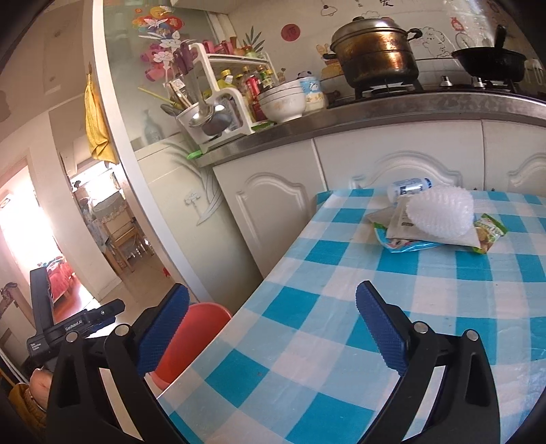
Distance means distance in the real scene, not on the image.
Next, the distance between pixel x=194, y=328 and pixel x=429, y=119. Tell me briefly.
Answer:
Just about 697 millimetres.
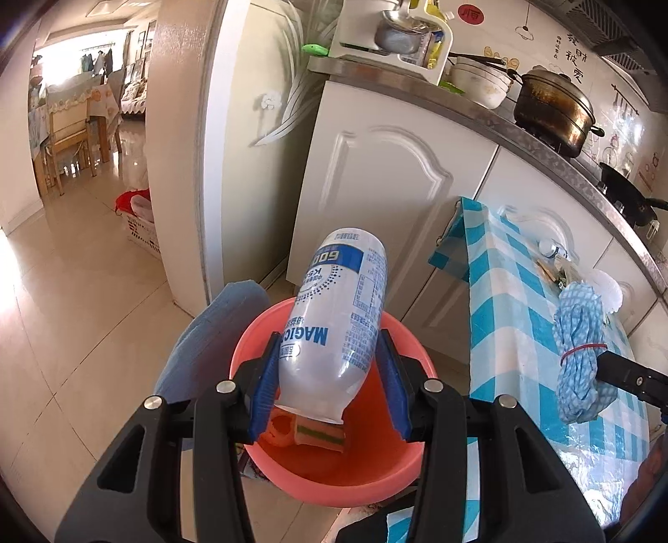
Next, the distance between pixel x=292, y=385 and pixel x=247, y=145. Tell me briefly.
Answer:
Just about 546 millimetres.
